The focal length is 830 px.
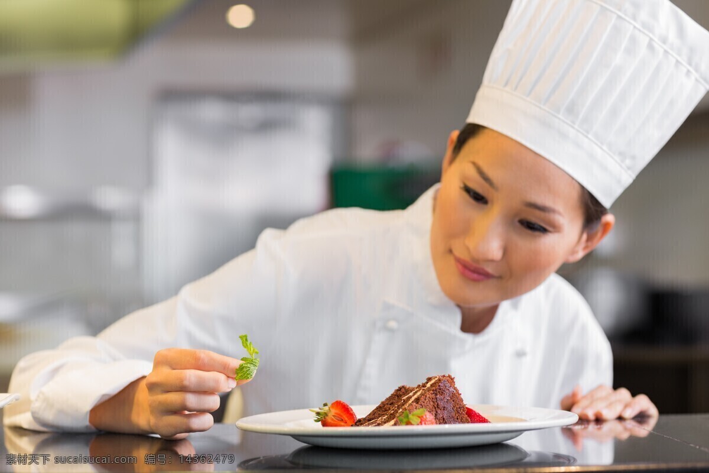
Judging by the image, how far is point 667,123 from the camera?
113 centimetres

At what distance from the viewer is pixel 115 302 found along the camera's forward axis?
3521mm

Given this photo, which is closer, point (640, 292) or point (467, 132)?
point (467, 132)

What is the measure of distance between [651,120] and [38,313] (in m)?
2.90

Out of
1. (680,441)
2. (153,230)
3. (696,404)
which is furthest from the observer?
(153,230)

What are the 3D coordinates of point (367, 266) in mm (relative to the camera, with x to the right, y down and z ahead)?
(20, 48, 1336)

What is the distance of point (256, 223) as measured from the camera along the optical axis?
12.2 feet

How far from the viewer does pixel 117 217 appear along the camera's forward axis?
3.54 metres

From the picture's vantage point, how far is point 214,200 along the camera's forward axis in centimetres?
366

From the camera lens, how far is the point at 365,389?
4.28 feet

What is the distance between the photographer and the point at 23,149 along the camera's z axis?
3520 mm

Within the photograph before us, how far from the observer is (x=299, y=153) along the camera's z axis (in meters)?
3.75

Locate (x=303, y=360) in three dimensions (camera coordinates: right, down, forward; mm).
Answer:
(-83, 202, 1343)

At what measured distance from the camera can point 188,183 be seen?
3637mm

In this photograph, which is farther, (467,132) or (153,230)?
(153,230)

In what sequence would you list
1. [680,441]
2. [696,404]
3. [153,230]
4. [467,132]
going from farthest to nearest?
[153,230] > [696,404] > [467,132] > [680,441]

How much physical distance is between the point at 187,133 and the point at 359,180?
0.80 meters

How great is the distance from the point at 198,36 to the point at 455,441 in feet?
10.7

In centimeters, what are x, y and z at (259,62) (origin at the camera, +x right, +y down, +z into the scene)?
(-43, -78, 371)

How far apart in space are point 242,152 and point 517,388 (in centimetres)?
250

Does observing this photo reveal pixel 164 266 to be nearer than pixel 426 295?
No

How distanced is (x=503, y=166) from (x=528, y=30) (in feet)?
0.73

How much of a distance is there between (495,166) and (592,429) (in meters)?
0.35
